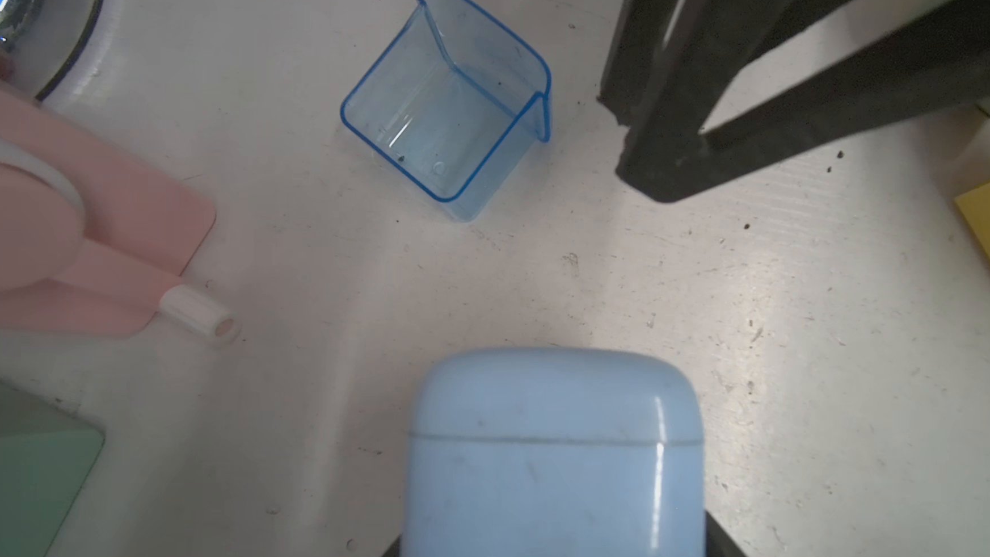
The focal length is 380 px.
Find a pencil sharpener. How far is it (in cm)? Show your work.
Pixel: (555, 469)
Edge pixels: (407, 483), (703, 483)
Size in pixels = 703 - 407 = 296 px
Actual size ≈ 5.5 cm
Distance from the camera = focal length · actual size / size in pixels = 380 · 5.5 / 296 = 7.1 cm
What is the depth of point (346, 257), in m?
0.151
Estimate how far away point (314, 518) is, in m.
0.137
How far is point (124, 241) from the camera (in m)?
0.119
